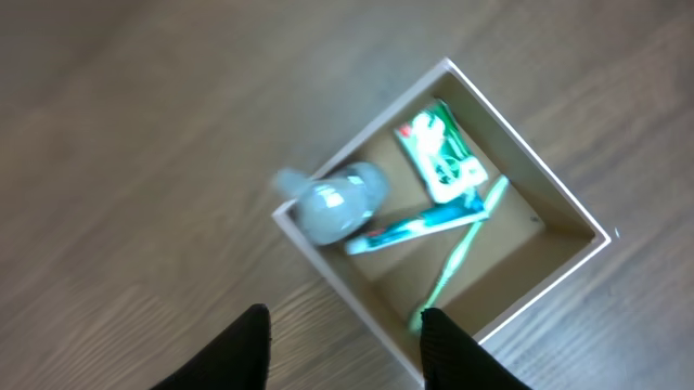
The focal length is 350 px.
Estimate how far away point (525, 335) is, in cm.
37.4
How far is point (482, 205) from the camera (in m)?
0.36
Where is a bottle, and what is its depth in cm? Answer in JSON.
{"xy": [341, 199], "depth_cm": 22.4}
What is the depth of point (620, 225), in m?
0.36
